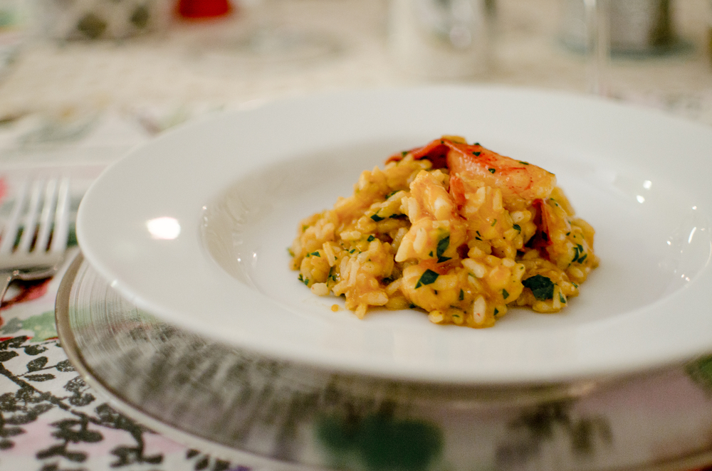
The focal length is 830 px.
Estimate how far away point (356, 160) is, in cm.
38.9
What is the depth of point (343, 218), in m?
0.32
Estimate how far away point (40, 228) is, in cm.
34.1
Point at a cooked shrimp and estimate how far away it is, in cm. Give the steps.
Pixel: (486, 167)
Endpoints: (392, 156), (553, 187)
Size in the image = sqrt((553 - 392)**2 + (187 - 156)**2) = 164 px
Actual size ~ 5.9 cm
Distance from the camera = focal length * actual size / size in the image = 830 * 5.9 / 164 = 29.9 cm
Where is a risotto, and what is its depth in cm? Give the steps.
Pixel: (448, 238)
Endpoints: (294, 240), (593, 234)
Size in the image = sqrt((593 - 294)**2 + (240 - 234)**2) = 299 px
Actual size ~ 10.7 cm
Distance from the camera = focal length * actual size / size in the image = 830 * 10.7 / 299 = 29.7 cm
